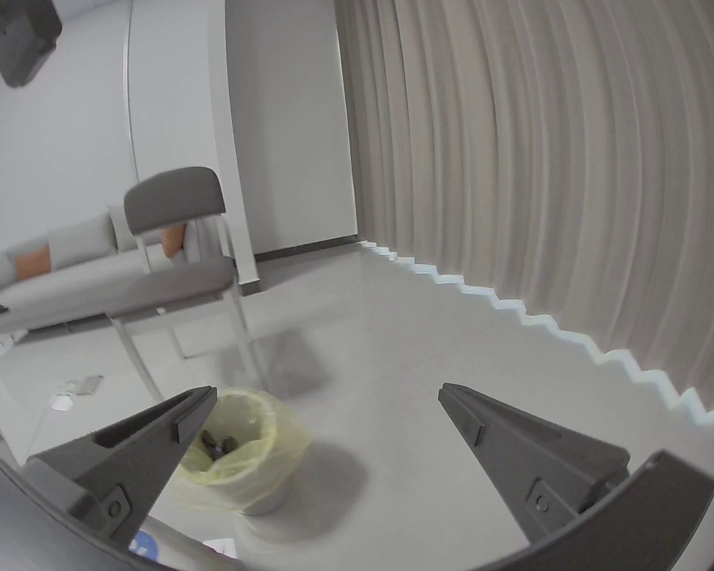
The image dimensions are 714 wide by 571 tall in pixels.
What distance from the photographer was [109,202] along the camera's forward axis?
1.38m

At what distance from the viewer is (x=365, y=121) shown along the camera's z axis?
6.138 feet

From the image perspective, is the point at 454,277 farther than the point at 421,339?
Yes

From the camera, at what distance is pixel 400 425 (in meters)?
0.66

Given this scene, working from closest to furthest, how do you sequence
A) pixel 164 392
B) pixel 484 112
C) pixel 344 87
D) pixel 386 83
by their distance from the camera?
pixel 164 392 → pixel 484 112 → pixel 386 83 → pixel 344 87

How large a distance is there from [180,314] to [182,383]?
1.505 feet

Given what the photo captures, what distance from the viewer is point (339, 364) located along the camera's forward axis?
917 mm

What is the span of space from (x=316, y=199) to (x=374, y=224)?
2.022ft

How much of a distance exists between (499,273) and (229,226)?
159.3 centimetres

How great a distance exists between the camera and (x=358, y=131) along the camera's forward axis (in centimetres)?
201.0

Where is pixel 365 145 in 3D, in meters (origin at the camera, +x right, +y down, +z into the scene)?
(0.102, -1.248, 1.976)

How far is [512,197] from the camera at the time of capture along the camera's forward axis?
993mm

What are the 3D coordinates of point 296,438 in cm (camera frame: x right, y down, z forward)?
(-11.2, 30.4, 42.6)

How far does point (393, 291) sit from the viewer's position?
1.48 m

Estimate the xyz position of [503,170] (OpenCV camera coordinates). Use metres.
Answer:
(0.719, -0.532, 1.008)

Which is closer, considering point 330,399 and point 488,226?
point 330,399

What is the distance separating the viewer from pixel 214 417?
0.47 metres

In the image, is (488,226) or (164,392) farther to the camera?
(488,226)

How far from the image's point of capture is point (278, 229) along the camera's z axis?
216.3 centimetres

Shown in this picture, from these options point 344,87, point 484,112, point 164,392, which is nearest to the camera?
point 164,392

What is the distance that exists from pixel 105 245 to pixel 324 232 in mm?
1978

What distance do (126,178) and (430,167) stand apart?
8.040 feet

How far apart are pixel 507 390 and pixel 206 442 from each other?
88.0 centimetres
